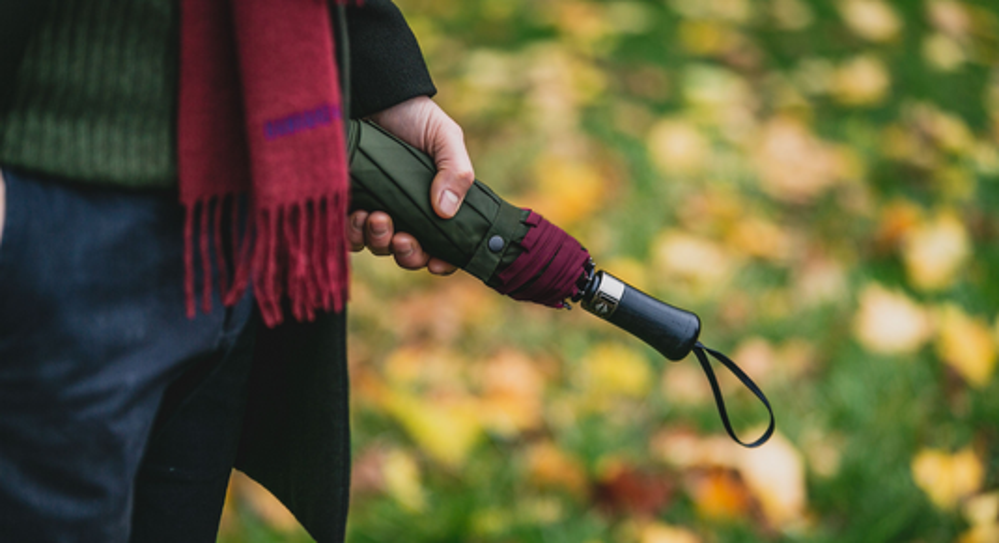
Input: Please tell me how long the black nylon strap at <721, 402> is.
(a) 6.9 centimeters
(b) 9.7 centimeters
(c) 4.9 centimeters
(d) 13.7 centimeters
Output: a
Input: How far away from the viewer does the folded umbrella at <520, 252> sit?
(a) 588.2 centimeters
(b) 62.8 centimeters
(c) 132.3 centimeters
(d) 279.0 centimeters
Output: b
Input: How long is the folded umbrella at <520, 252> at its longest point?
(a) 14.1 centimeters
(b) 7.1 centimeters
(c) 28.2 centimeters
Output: c
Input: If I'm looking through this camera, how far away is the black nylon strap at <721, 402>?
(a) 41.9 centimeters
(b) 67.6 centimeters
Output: b
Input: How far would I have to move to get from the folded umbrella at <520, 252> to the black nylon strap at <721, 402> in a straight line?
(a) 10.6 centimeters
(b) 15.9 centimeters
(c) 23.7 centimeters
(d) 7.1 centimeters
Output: b
